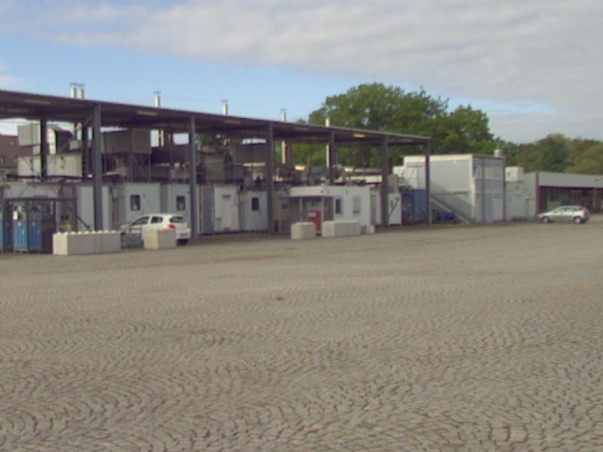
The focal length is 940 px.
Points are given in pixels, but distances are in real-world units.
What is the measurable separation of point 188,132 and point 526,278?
110 ft

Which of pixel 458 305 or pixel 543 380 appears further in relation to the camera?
pixel 458 305

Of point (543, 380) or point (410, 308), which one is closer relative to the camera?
point (543, 380)

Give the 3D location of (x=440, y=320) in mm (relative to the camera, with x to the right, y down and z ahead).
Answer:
(1733, 1190, 12762)

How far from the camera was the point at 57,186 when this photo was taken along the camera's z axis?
46.0 m

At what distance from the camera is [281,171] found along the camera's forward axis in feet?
226

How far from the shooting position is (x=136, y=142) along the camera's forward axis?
164ft

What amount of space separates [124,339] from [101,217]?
33601 mm

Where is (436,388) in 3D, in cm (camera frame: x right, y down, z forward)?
(113, 138, 856)

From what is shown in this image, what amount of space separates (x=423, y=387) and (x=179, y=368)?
2604 millimetres

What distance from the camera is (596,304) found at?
14.4 meters

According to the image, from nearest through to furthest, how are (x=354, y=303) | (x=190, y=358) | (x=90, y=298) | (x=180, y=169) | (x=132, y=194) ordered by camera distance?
(x=190, y=358)
(x=354, y=303)
(x=90, y=298)
(x=132, y=194)
(x=180, y=169)

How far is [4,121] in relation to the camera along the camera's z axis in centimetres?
4459

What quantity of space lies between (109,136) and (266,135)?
1115 centimetres

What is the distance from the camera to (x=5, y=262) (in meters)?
33.3

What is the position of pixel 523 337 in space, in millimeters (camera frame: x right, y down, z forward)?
(2433, 1223, 11310)

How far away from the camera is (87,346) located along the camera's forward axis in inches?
442

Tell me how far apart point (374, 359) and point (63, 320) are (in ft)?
17.7

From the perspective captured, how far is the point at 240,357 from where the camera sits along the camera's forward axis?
10.3 meters

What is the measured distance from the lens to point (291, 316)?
1351 cm

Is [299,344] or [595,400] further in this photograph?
[299,344]

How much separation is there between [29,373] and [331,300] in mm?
6998

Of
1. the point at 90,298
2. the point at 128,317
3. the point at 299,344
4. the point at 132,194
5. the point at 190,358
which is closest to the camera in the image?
the point at 190,358
